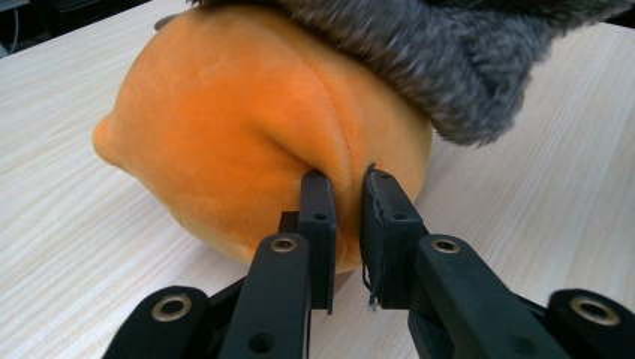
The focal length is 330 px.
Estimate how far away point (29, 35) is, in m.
1.557
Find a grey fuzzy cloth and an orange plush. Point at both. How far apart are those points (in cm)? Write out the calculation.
Grey fuzzy cloth: at (456, 50), depth ≈ 10.4 cm
Orange plush: at (250, 108), depth ≈ 9.3 cm
Offset across the image ≈ 6.8 cm
Depth offset = 10.4 − 9.3 = 1.1 cm
Straight-line distance = √(offset across the image² + depth offset²) = √(6.8² + 1.1²) = 6.9 cm
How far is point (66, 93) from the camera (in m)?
0.282
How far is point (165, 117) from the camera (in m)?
0.115
